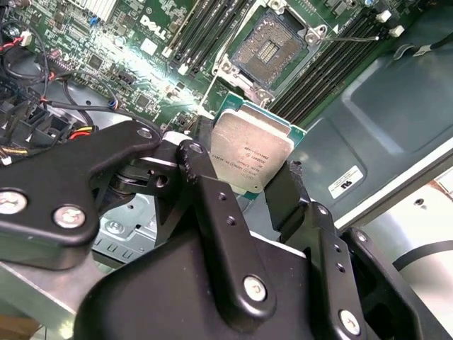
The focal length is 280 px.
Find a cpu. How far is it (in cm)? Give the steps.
Pixel: (252, 151)
Opposite edges: (211, 129), (281, 167)
Size in the image = sqrt((281 - 211)**2 + (167 - 129)**2) = 80 px
Real size ~ 4.3 cm
Distance from the camera = focal length * real size / size in the image = 280 * 4.3 / 80 = 15.1 cm
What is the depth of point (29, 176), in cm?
6.5
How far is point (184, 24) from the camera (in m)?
0.261
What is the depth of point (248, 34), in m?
0.266
